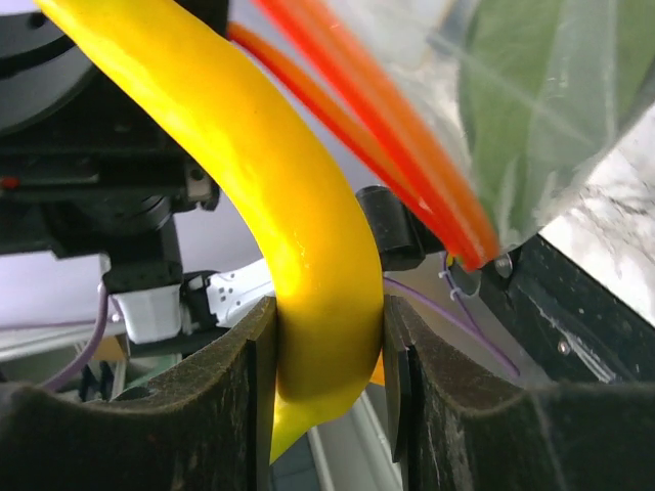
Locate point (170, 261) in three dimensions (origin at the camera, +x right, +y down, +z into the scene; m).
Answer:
(-0.114, 0.012, 0.330)

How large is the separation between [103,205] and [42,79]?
0.289ft

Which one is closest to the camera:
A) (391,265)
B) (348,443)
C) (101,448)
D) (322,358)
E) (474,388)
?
(101,448)

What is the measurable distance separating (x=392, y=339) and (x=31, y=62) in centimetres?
16.5

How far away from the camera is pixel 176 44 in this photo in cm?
11.5

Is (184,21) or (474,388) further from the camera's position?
(184,21)

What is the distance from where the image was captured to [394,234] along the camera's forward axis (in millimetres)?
448

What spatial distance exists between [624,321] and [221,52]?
0.334 m

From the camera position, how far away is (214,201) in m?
0.209

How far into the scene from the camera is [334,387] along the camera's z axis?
0.136m

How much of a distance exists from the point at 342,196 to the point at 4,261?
24.36 inches

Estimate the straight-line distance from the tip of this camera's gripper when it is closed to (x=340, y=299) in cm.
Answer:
2.2

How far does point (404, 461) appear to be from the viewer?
0.092m

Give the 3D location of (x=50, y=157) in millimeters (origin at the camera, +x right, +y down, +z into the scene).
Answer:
(-110, -35, 182)

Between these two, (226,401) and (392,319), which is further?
(392,319)

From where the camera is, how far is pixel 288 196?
0.122 meters

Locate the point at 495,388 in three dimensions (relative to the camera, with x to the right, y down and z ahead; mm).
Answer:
(28, 24, 71)

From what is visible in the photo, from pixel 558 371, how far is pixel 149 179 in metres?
0.380

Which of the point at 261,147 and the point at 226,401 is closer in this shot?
the point at 226,401

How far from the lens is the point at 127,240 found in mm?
308

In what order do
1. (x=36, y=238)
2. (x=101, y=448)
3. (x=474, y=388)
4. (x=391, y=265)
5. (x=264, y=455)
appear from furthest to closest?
(x=391, y=265)
(x=36, y=238)
(x=264, y=455)
(x=474, y=388)
(x=101, y=448)

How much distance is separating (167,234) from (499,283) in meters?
0.335

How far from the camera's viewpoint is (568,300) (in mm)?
368

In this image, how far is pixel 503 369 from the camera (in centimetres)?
49.1

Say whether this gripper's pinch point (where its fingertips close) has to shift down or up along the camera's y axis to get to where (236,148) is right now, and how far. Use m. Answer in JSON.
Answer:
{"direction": "up", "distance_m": 0.045}

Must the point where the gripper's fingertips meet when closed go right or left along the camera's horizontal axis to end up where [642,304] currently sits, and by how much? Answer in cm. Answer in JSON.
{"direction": "right", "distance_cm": 21.8}

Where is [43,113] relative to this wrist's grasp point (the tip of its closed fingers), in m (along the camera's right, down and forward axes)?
(-0.103, -0.066, 0.013)
